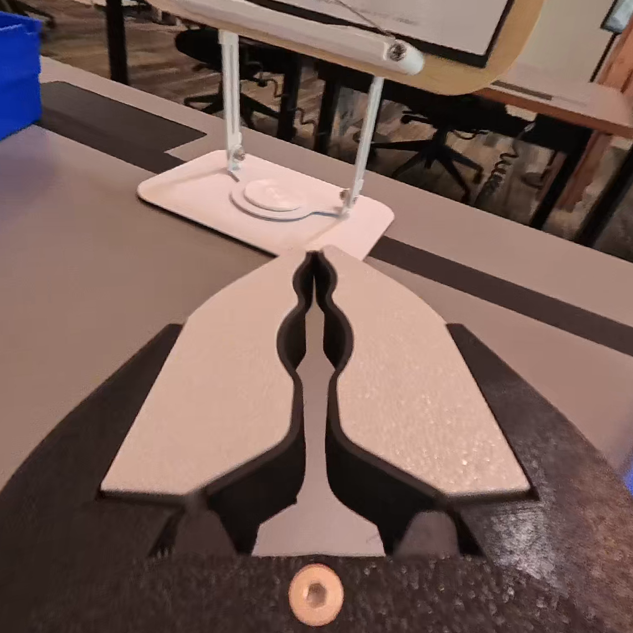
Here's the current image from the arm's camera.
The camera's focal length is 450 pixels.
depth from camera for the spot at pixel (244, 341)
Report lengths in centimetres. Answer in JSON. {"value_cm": 9.1}
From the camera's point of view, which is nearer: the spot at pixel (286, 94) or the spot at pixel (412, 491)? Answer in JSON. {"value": "spot at pixel (412, 491)"}
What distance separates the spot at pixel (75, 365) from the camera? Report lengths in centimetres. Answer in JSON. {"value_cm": 26.0}
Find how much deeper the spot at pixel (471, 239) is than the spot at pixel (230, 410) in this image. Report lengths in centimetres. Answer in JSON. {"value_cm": 39.3}
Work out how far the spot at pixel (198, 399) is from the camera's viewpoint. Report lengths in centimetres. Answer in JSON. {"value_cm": 7.9}
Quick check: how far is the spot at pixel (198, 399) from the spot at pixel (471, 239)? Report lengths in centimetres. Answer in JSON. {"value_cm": 44.4}
